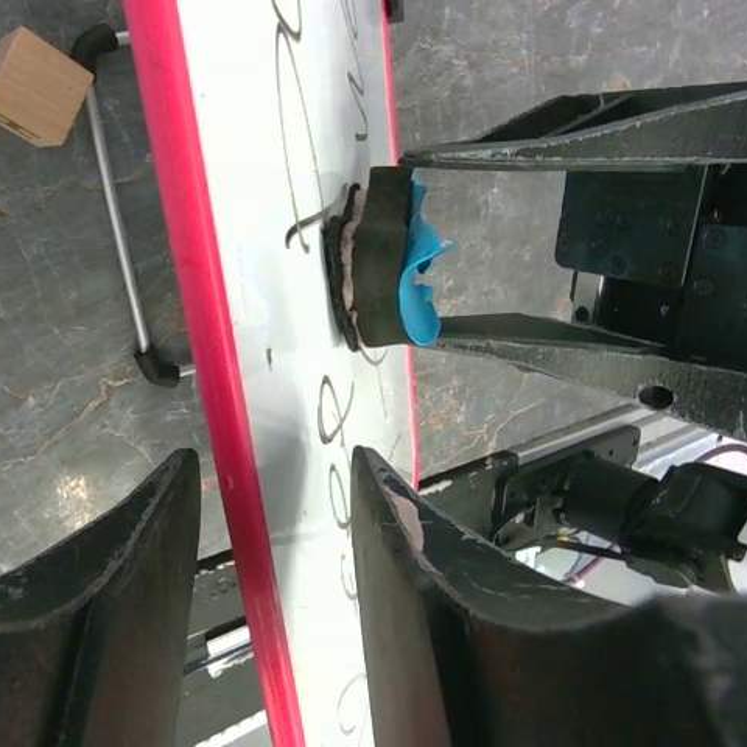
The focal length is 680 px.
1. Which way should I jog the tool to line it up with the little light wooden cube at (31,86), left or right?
left
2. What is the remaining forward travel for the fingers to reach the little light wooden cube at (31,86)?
around 0.154 m
